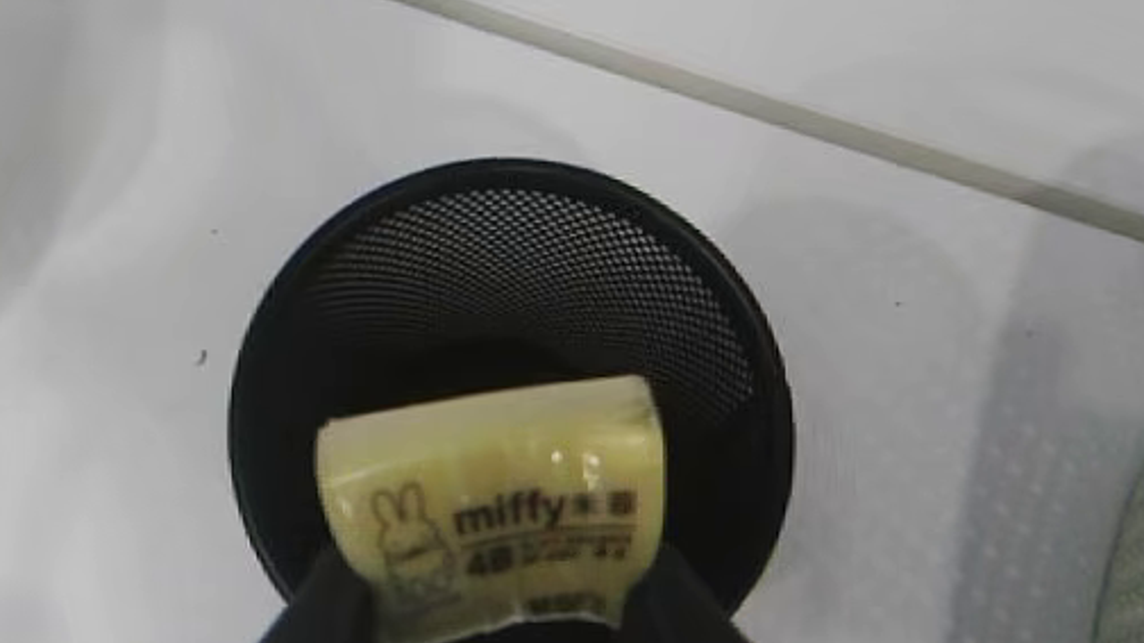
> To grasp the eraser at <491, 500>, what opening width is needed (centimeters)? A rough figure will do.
around 3 centimeters
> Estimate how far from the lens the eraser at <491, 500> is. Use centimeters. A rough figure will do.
around 10 centimeters
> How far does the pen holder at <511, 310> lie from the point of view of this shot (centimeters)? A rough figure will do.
around 24 centimeters
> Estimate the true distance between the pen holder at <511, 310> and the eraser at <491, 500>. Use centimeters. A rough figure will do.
around 14 centimeters
